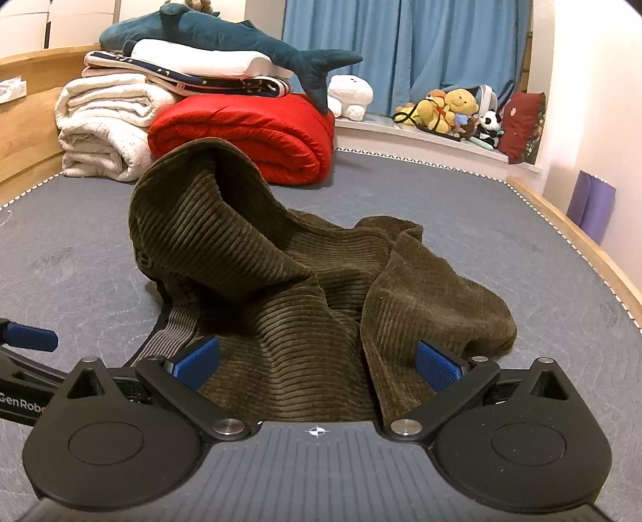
Query: Work out how far point [183, 397] is from the camera's viewpoint. Roughly is fine.
Result: ~7 centimeters
Query: Can you measure point [480, 328] to point [132, 346]? Roughly is fine.
Result: ~47 centimeters
Query: Which has more distance from the camera: point [321, 362] or point [252, 14]?
Result: point [252, 14]
Query: What's the camera depth reading for point [283, 110]? Roughly is fine.
Result: ~81 centimeters
Query: What's the camera's distance to point [132, 346]? Roughly is fine.
Result: ~35 centimeters
Query: Which of these is closer to the viewer: point [480, 328] or point [151, 118]?
Result: point [480, 328]
